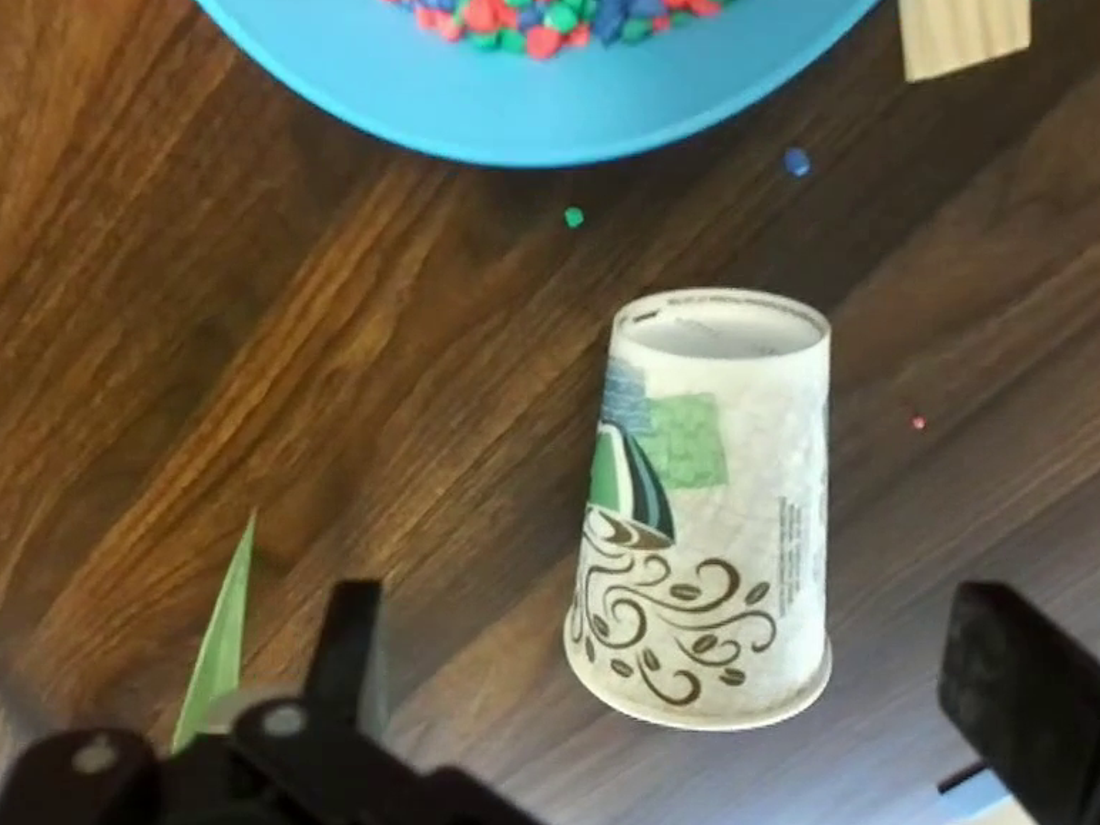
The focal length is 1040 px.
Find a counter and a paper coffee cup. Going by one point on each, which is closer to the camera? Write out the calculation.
Counter: pixel (117, 319), depth ≈ 33.6 cm
Paper coffee cup: pixel (710, 510), depth ≈ 29.1 cm
Depths: 29.1 < 33.6
Answer: paper coffee cup
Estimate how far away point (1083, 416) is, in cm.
34.9
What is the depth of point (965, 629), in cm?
15.5
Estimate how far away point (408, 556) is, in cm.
39.5
